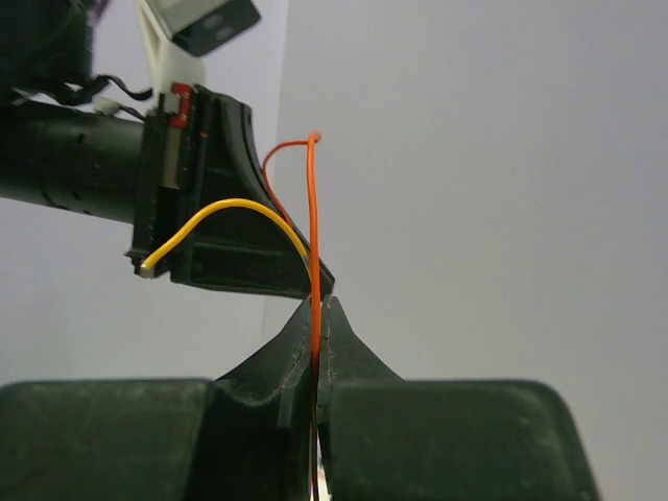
Question: Does the spot at pixel (498, 262) lie farther from the camera than the spot at pixel (117, 313)? Format: JSON
Answer: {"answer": false}

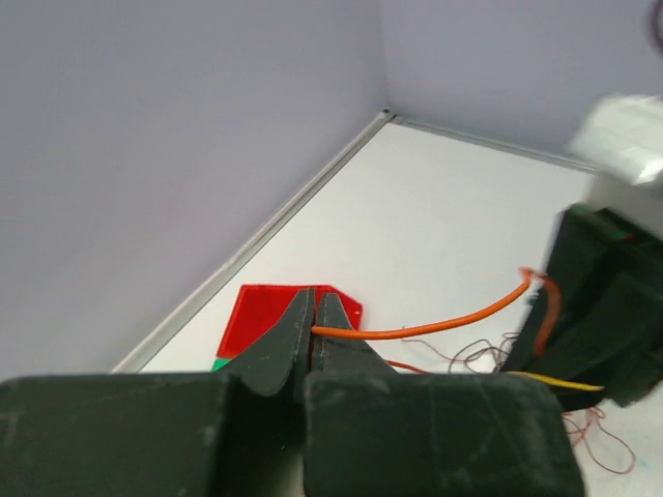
Question: Does the spot at pixel (645, 264) lie farther from the camera than the spot at pixel (394, 158)? Format: JSON
Answer: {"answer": false}

